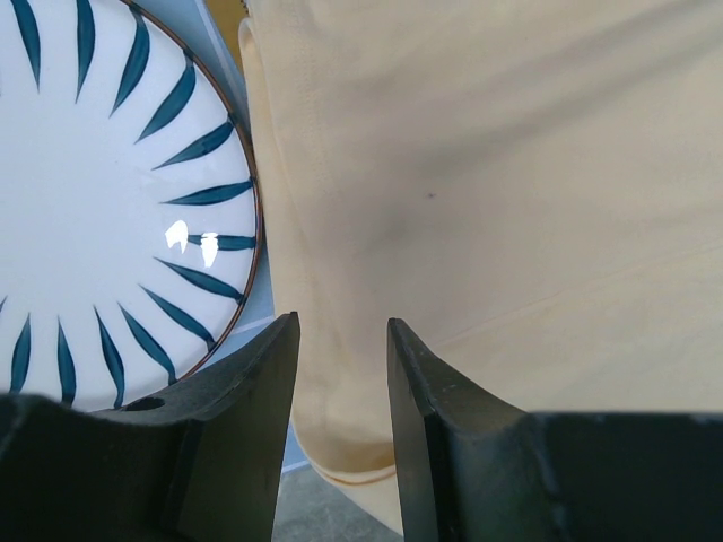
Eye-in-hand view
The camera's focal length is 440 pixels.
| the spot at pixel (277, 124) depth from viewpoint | 8.1 in |
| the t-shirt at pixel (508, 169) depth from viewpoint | 8.3 in |
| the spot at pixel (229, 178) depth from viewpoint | 8.1 in |
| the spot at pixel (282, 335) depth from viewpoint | 4.8 in |
